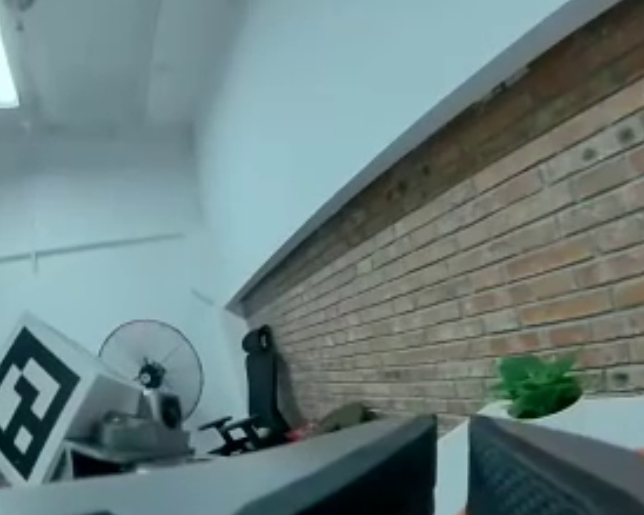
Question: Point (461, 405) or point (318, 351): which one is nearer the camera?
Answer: Point (461, 405).

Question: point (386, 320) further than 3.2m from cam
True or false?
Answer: False.

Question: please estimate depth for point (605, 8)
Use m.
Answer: 0.42m.

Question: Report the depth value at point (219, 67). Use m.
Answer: 2.50m.

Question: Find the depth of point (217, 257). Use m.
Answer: 3.11m.

